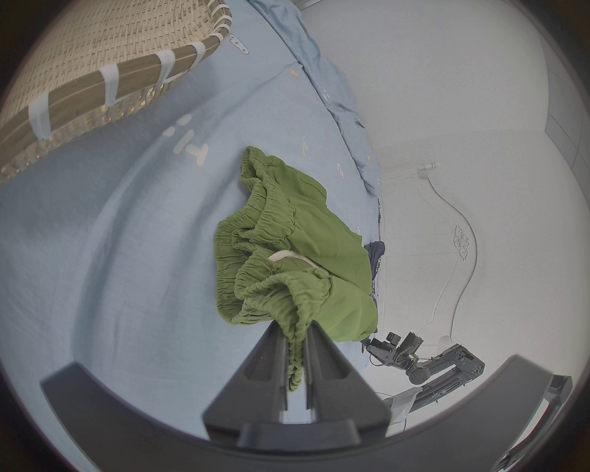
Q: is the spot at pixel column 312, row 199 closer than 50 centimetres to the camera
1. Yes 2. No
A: 1
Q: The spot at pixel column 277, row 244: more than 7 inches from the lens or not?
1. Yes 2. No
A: 2
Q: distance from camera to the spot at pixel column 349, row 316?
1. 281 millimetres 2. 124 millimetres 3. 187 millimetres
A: 2
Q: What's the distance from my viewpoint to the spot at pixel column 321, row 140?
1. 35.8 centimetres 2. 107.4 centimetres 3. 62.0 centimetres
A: 1
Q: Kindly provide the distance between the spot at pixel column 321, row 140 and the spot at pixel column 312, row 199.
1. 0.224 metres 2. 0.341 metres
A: 1
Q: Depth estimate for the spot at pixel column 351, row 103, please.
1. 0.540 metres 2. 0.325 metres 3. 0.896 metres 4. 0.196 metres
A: 1
